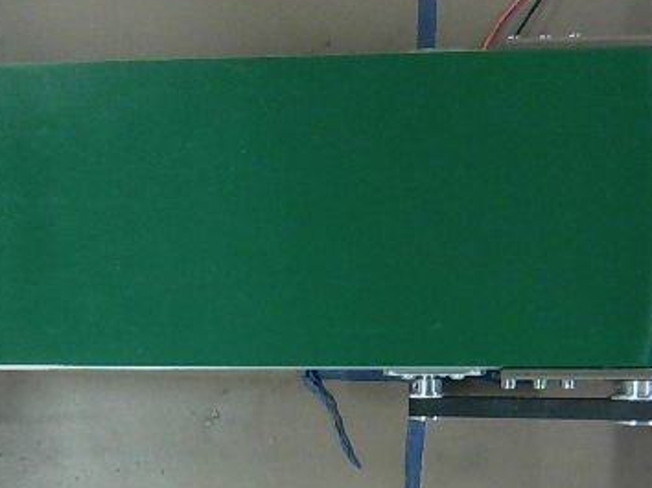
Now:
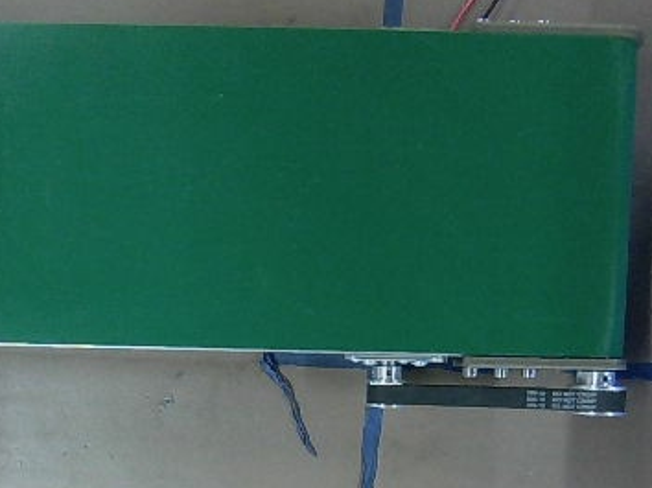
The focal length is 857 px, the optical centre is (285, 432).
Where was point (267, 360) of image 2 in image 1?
[310, 375]
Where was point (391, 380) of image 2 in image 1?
[431, 393]
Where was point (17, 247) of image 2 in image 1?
[67, 274]
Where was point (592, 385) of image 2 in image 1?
[632, 395]
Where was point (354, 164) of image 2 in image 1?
[389, 184]
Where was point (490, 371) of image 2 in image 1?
[529, 382]
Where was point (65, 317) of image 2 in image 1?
[113, 340]
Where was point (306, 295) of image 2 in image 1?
[344, 313]
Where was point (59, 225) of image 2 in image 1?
[107, 252]
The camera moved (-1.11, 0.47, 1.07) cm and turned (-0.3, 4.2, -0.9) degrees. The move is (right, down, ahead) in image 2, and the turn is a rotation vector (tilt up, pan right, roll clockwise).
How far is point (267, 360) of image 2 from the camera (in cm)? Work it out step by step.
In image 1: (310, 375)
Lens distortion: small
Corrected for the turn = (310, 375) rotated by (0.3, -4.2, 0.9) degrees = (248, 370)
Shift in x = 248 − 267 = -19 px
Pixels from centre = 248 − 285 = -37 px
Depth = (focal length × move right − pixels from centre × move ahead) ÷ shift = (857 × (-1.11) − (-37) × 1.07) ÷ (-19) = (-951.27 − (-39.59)) ÷ (-19) = -911.68 ÷ (-19) = 48.0 cm
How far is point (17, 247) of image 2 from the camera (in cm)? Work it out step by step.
In image 1: (67, 274)
Lens distortion: small
Corrected for the turn = (67, 274) rotated by (0.3, -4.2, 0.9) degrees = (1, 262)
Shift in x = 1 − 17 = -16 px
Pixels from centre = 1 − 285 = -284 px
Depth = (focal length × move right − pixels from centre × move ahead) ÷ shift = (857 × (-1.11) − (-284) × 1.07) ÷ (-16) = (-951.27 − (-303.88)) ÷ (-16) = -647.39 ÷ (-16) = 40.5 cm
